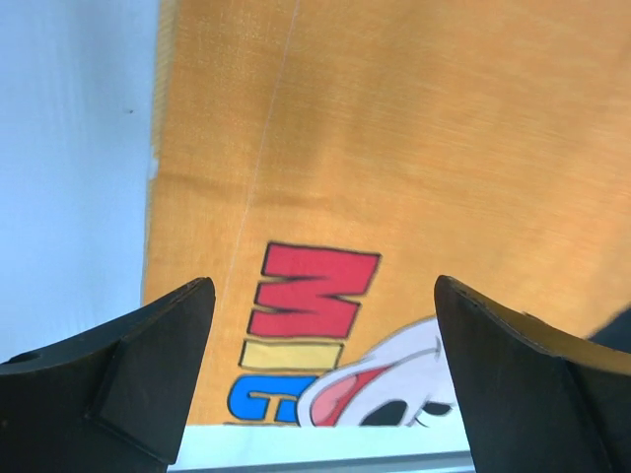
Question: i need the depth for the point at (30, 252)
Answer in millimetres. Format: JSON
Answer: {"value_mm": 202}

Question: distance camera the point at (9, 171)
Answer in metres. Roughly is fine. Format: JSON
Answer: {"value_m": 0.18}

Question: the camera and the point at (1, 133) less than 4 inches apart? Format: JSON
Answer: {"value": false}

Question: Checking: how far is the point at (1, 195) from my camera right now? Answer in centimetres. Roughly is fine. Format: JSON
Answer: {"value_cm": 19}

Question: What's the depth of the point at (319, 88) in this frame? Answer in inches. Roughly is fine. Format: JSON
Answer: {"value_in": 7}

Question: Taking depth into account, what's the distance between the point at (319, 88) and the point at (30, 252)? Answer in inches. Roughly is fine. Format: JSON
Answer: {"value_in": 7}

